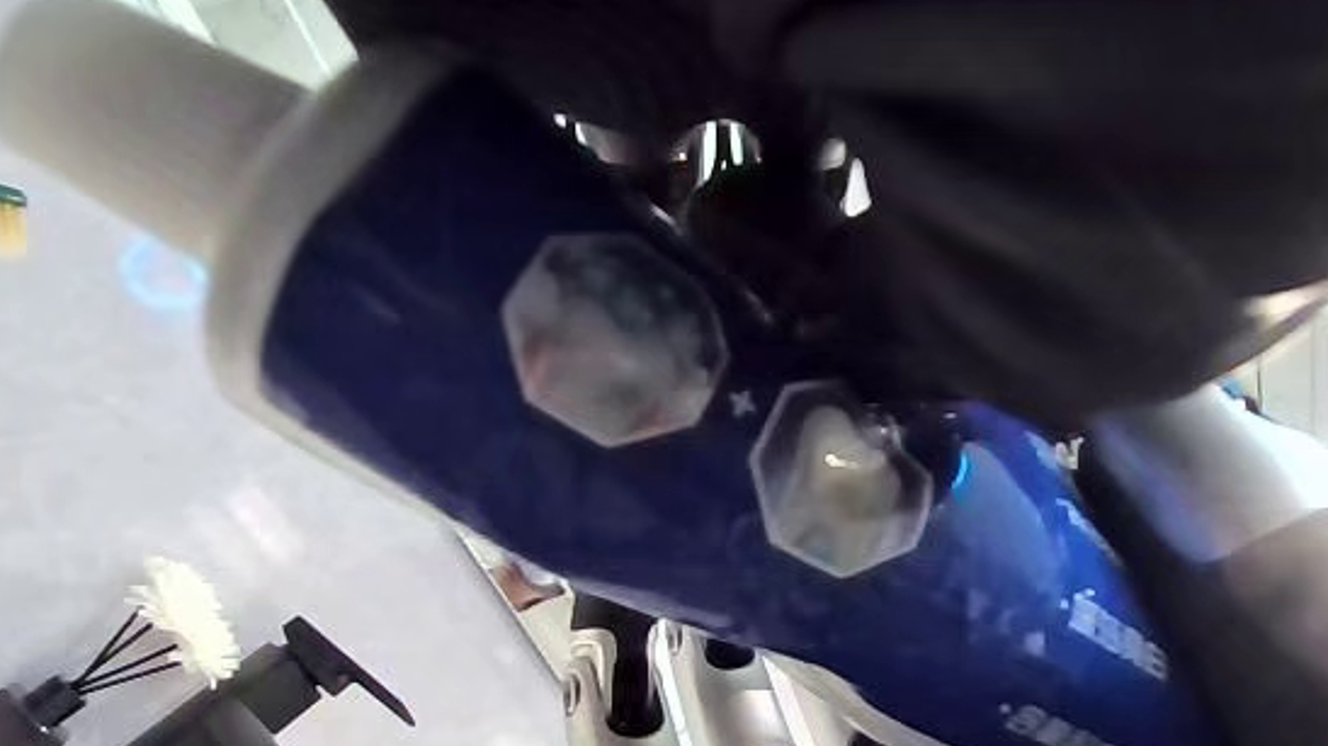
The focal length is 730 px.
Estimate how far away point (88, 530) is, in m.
0.38
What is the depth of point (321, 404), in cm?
5.3
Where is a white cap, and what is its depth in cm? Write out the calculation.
Location: (146, 115)
Endpoints: (84, 190), (175, 29)
Span in the image = √((175 - 84)² + (190 - 29)²) = 185 px
Real span ≈ 1.3 cm
Depth = focal length · real span / span in the image = 730 · 1.3 / 185 = 5.1 cm
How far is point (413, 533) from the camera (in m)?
0.51
